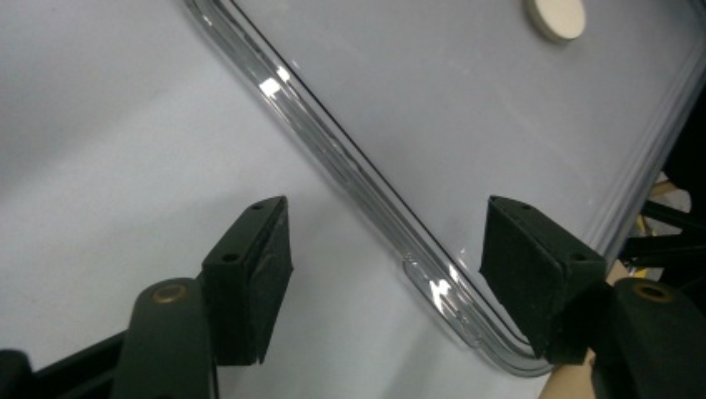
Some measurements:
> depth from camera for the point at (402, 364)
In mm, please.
118mm
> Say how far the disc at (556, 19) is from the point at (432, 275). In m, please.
0.143m
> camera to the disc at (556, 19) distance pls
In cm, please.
17.4cm
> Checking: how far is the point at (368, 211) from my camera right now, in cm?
12.2cm
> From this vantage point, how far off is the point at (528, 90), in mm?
168mm
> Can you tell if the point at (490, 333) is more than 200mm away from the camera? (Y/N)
N
